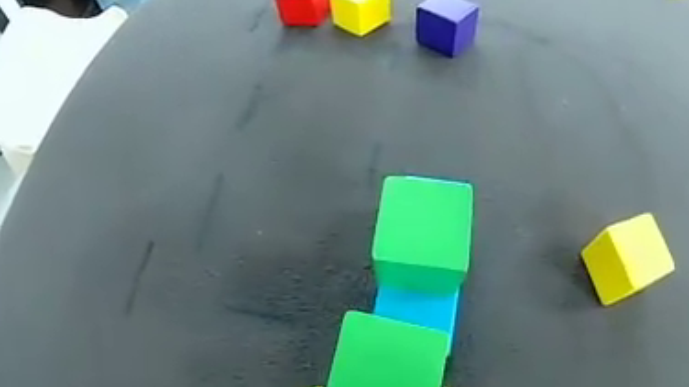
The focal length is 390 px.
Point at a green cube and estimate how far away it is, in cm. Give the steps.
Location: (387, 362)
Endpoints: (332, 361), (441, 386)
Apparent size = √((441 - 332)² + (386 - 361)²) = 112 px
True size ≈ 3.1 cm
Distance from the camera = focal length · true size / apparent size = 390 · 3.1 / 112 = 10.8 cm
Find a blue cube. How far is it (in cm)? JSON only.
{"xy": [448, 19], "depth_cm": 20.7}
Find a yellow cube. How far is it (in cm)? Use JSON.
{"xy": [627, 257], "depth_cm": 14.3}
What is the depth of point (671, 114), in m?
0.21
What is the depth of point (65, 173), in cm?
21.7
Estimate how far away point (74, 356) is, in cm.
16.6
